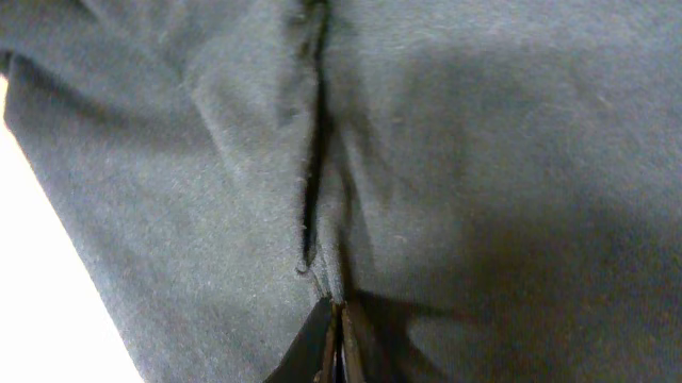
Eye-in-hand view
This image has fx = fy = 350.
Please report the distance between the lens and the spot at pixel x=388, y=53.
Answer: around 10.0 cm
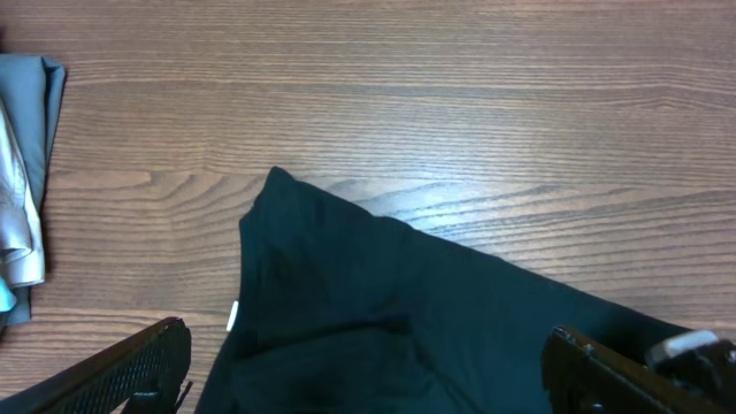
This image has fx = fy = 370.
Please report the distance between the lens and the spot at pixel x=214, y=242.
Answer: around 33.1 cm
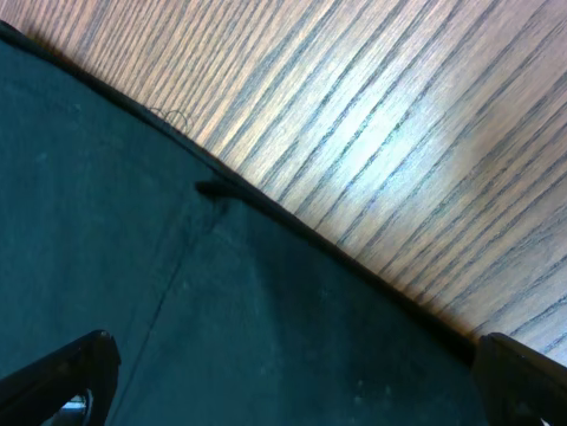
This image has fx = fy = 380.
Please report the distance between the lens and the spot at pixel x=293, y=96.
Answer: around 15.1 cm
